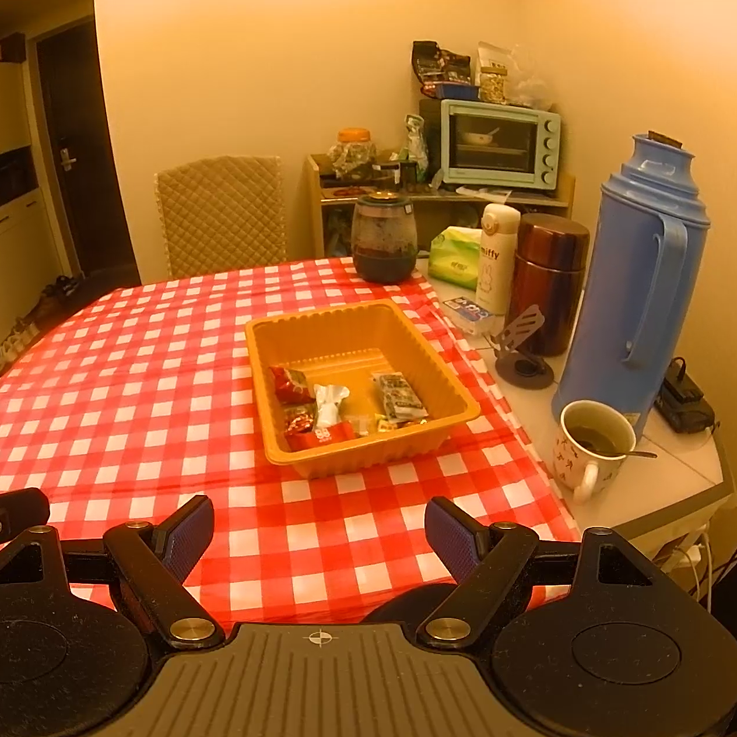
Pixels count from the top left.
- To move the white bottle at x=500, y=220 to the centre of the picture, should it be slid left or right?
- Left.
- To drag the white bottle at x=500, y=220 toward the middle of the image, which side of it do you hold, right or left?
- Left.
